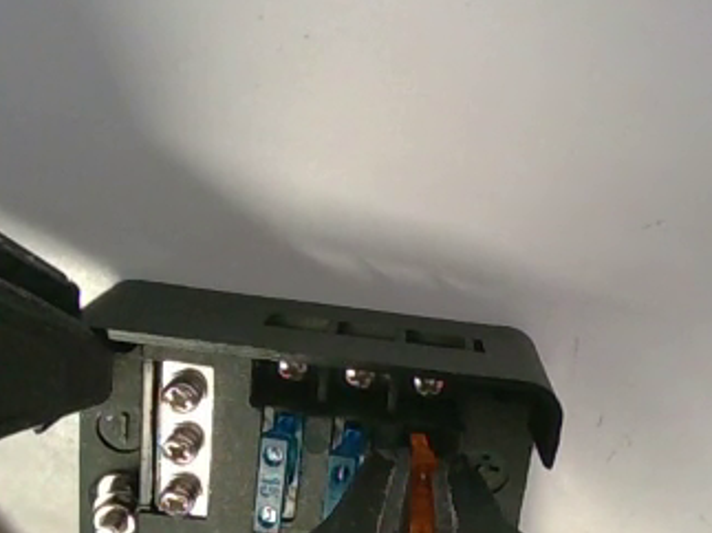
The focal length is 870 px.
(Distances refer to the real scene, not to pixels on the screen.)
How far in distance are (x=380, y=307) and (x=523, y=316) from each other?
2.9 centimetres

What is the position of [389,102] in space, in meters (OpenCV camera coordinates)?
(0.006, -0.030, 0.166)

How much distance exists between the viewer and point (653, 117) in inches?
6.36

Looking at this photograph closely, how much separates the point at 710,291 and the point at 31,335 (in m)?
0.125

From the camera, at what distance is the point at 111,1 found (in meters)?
0.167

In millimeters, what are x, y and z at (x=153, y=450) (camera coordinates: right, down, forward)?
(-38, 35, 163)

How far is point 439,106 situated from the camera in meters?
0.165

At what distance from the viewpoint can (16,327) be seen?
13.4cm

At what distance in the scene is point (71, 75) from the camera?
0.171 m

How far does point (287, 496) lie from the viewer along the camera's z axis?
0.160m

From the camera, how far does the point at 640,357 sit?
17.3cm

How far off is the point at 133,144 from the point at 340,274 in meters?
0.046

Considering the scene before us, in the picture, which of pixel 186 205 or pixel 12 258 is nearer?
pixel 12 258

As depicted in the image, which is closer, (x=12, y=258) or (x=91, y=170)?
(x=12, y=258)

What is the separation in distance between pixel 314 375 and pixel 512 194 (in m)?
0.052

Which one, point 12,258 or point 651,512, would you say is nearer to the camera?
point 12,258

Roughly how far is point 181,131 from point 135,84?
12 millimetres

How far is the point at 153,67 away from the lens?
169 mm

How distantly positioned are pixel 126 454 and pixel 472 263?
0.250 ft

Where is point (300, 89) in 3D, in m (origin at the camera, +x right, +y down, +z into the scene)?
(-0.010, -0.033, 0.167)

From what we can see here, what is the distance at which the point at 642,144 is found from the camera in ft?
0.535
